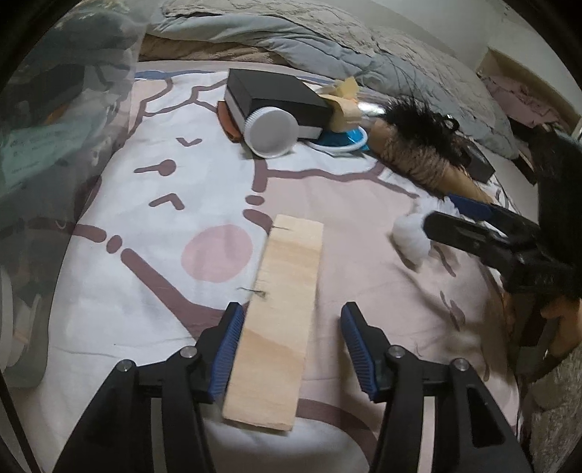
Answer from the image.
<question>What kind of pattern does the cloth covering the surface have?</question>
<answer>It has brownish-pink wavy bands, spots and blotches on a pale background.</answer>
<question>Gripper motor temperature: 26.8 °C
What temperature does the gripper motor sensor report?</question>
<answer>The gripper motor sensor reports 26.8 °C.</answer>
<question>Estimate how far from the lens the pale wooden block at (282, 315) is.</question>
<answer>107 mm</answer>
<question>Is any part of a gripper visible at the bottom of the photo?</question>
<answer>Yes, its black fingers are.</answer>
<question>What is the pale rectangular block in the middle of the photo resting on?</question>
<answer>A patterned cloth</answer>
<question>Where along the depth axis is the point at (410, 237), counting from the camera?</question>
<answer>162 mm</answer>
